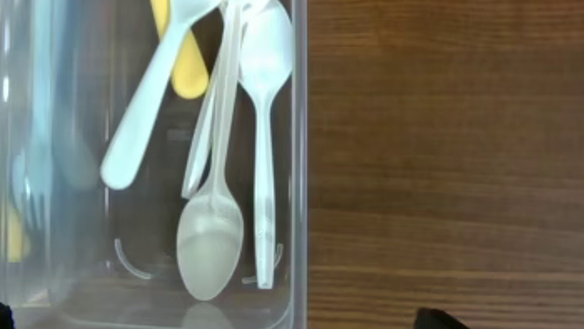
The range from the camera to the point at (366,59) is 0.313 m.
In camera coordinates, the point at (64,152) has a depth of 0.321 m.
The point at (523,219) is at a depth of 0.307 m.
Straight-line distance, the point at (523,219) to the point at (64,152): 0.264 m.
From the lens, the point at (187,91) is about 0.307 m away.
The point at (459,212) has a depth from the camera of 0.308 m.
